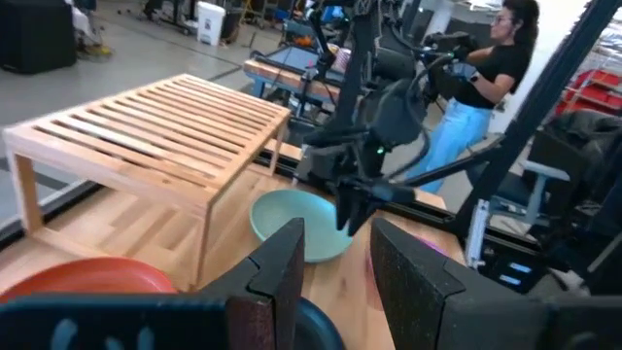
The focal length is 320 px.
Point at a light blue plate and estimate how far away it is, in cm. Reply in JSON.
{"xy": [284, 204], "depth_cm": 65.9}
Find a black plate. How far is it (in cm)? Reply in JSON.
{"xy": [312, 317], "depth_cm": 43.7}
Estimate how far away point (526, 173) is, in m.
2.327
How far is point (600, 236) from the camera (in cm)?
70.9
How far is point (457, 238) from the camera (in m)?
0.768
